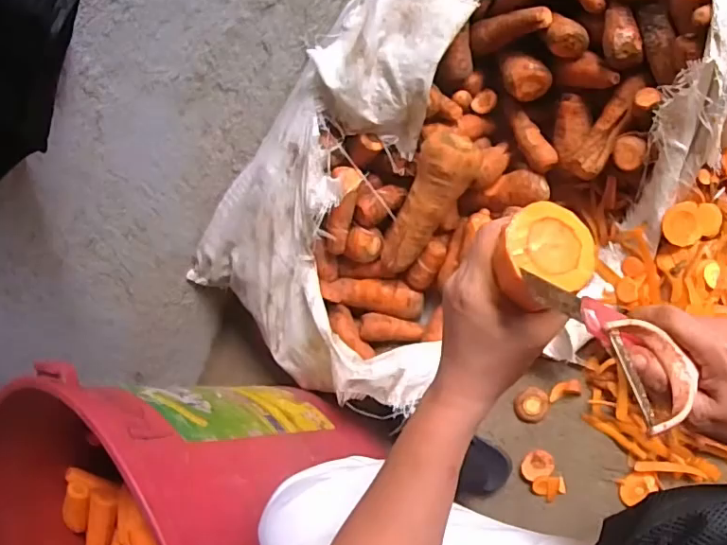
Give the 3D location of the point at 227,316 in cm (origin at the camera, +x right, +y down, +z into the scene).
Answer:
(-25.7, 7.5, 106.5)

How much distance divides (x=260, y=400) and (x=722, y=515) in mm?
581

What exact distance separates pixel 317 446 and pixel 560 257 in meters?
0.502

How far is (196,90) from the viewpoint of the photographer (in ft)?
2.494

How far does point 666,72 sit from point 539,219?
429mm

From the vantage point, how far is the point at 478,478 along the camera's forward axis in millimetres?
806

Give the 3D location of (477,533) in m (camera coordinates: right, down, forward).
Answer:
(0.088, 0.221, 0.452)

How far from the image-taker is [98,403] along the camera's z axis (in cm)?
51.8

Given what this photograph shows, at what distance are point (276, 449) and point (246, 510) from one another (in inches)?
4.72

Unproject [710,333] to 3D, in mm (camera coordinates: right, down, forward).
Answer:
(191, 32, 279)

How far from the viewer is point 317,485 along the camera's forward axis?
43.5 centimetres

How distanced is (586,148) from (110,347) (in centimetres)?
75.9

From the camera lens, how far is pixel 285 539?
0.417 meters

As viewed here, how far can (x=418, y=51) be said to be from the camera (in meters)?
0.711

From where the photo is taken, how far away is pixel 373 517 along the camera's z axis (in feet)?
1.202

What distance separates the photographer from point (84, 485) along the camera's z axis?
70.8cm

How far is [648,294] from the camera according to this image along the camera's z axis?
680mm
